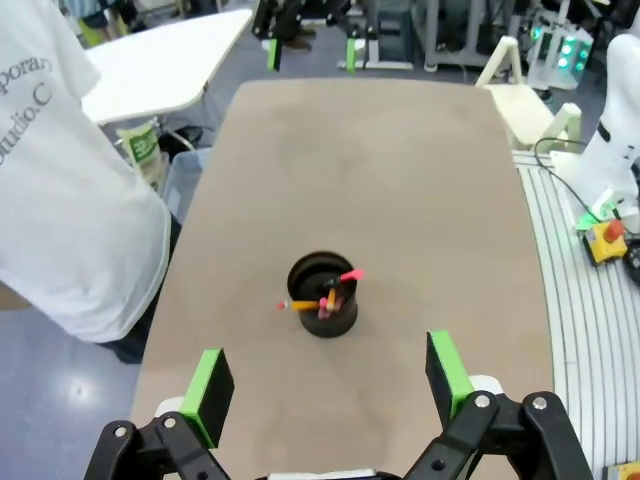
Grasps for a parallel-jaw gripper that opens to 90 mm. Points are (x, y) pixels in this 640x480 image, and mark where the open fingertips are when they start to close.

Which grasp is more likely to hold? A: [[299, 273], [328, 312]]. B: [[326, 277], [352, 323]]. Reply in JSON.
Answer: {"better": "B", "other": "finger_hits_object"}

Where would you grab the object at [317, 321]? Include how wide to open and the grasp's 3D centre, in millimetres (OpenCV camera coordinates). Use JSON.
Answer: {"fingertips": [[333, 271], [366, 316]], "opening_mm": 71, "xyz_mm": [32, 54, 429]}

